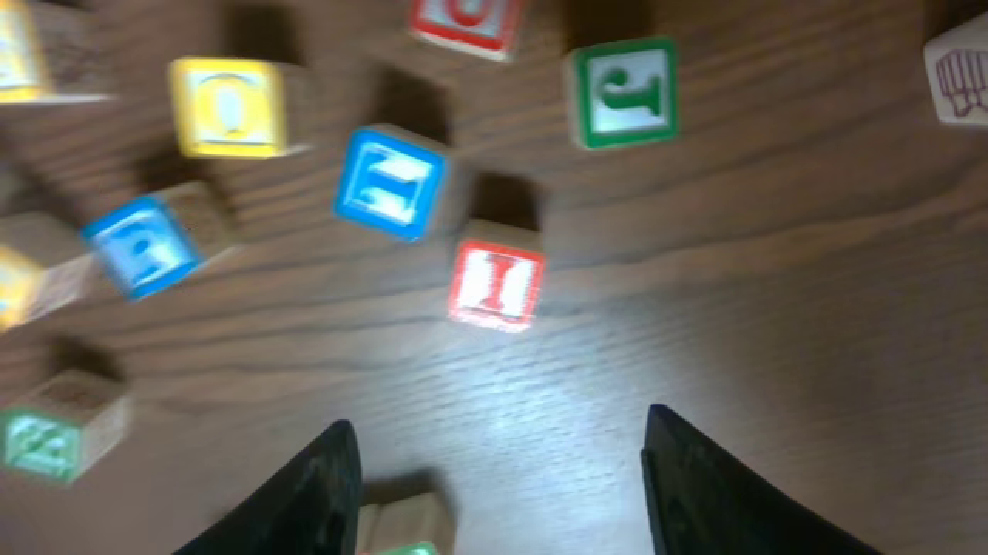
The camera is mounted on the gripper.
For the TCP to aim directly at the yellow-faced cube located at (238, 97), the required in-plane correction is 0.080 m to the left and 0.057 m up.
In the wrist camera image, pointing straight at the blue cube located at (395, 170) requires the gripper to move up.
The sideways correction needed to align the end effector with the blue cube located at (395, 170) is 0.031 m to the left.
The horizontal offset in the image from the tool tip to the light-wood cube located at (67, 423) is 0.174 m to the left.
